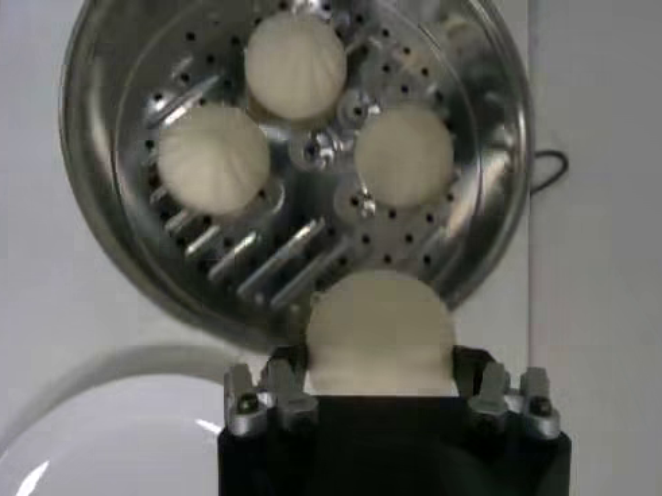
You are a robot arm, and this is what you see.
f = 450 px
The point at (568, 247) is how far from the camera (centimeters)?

52.2 centimeters

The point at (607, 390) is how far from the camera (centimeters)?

50.7 centimeters

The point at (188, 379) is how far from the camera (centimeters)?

43.0 centimeters

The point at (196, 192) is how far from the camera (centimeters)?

30.1 centimeters

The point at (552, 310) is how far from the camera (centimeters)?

51.0 centimeters

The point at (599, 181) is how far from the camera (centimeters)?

53.7 centimeters

